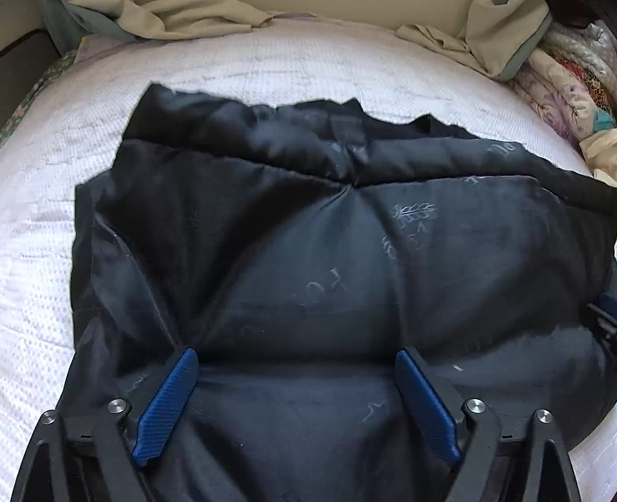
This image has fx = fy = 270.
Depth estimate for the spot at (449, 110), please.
approximately 32.8cm
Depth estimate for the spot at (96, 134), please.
approximately 25.1cm
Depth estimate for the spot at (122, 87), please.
approximately 31.2cm
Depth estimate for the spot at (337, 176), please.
approximately 13.4cm
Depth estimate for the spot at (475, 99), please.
approximately 37.5cm
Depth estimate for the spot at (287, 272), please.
approximately 11.6cm
